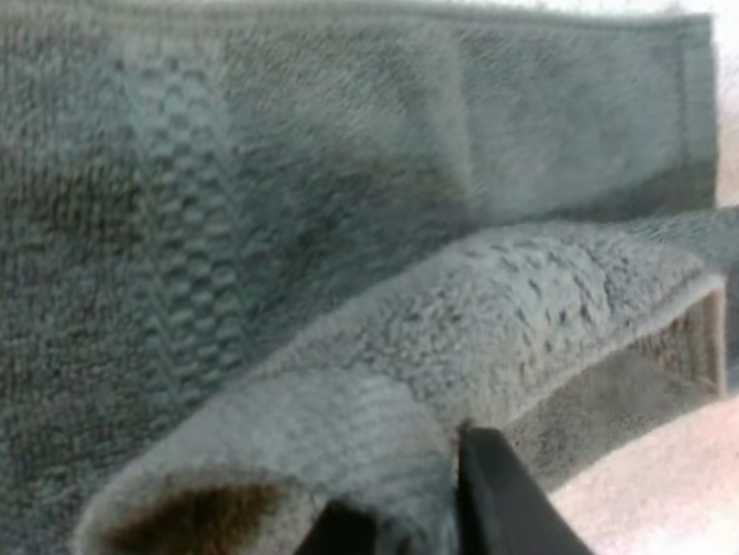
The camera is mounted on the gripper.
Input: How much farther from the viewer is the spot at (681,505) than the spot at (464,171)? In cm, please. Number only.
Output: 19.8
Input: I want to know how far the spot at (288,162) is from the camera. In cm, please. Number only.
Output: 12.7
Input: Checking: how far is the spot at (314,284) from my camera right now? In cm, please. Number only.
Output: 13.3
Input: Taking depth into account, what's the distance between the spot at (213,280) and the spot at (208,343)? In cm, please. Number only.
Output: 1.0
